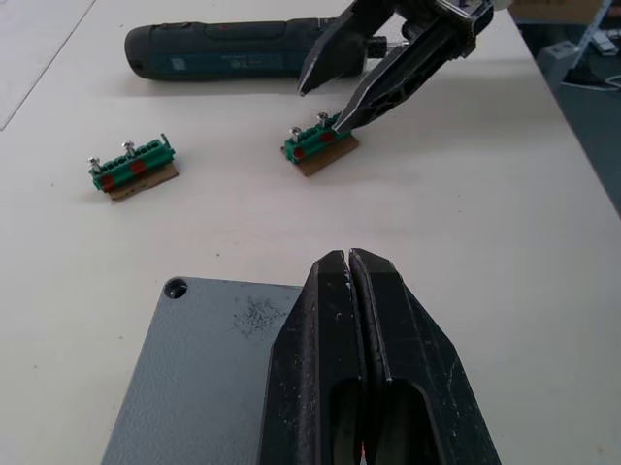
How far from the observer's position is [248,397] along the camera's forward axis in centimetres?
10.6

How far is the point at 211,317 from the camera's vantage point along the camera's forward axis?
12.1 centimetres

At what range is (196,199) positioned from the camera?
0.723 feet

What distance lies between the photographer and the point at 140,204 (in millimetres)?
219

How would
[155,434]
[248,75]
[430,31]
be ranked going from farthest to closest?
[248,75], [430,31], [155,434]

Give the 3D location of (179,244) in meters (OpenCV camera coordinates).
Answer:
(-0.071, 0.007, 0.202)

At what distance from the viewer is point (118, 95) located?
0.281 m

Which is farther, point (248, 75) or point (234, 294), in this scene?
point (248, 75)

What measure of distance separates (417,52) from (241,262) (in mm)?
138

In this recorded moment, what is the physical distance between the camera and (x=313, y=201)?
21.6cm

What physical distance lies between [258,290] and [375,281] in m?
0.060

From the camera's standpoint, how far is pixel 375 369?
0.200 ft

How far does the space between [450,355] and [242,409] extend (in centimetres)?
6.6

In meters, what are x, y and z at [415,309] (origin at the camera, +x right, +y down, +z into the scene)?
(0.019, 0.014, 0.070)

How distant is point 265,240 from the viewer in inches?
7.96

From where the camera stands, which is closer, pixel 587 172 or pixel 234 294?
pixel 234 294

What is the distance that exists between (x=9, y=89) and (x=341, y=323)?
1.159 ft

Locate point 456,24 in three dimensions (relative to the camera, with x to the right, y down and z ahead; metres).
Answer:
(0.073, -0.104, 0.190)

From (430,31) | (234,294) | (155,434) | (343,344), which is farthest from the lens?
(430,31)

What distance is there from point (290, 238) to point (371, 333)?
0.456 feet

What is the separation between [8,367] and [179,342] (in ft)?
0.360

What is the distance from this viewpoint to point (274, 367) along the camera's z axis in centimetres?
6.2

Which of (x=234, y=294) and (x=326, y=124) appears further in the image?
(x=326, y=124)
